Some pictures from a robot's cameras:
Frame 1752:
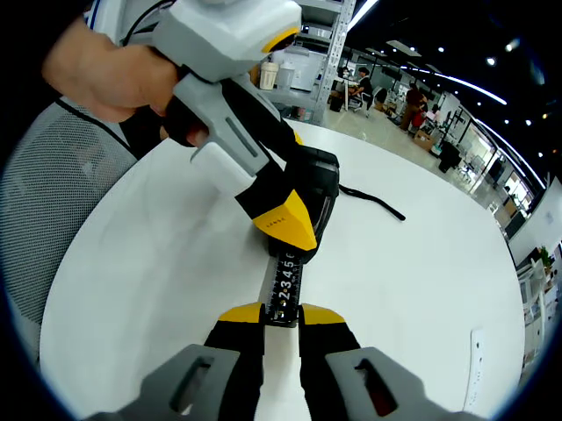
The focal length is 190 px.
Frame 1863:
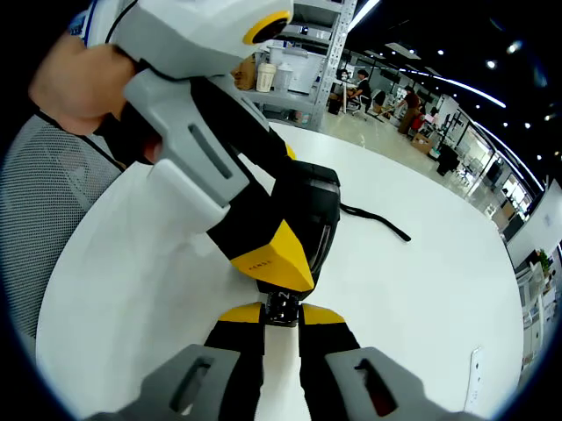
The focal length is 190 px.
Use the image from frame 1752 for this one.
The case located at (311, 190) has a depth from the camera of 13cm.
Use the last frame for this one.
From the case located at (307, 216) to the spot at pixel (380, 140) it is 346cm.
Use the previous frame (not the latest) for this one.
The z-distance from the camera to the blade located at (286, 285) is 13cm.
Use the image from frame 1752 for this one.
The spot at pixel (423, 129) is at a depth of 328cm.
